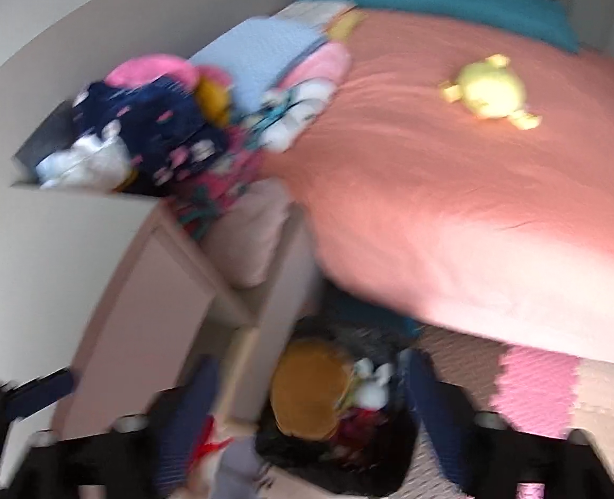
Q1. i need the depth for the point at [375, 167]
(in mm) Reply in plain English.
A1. Roughly 650 millimetres.

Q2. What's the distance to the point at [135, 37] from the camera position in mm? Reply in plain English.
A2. Estimated at 633 millimetres.

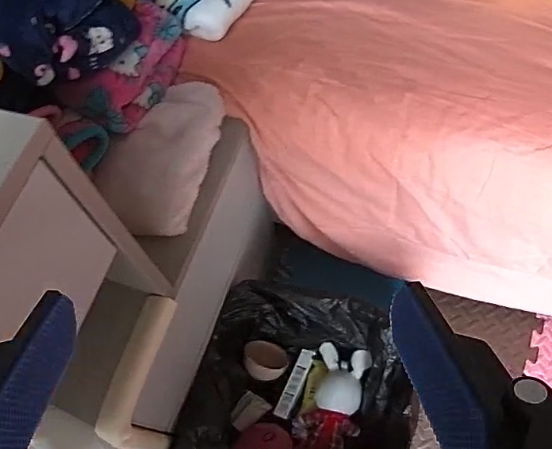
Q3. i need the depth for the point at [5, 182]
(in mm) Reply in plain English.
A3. Roughly 282 millimetres.

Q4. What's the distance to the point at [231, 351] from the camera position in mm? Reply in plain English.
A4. Estimated at 813 millimetres.

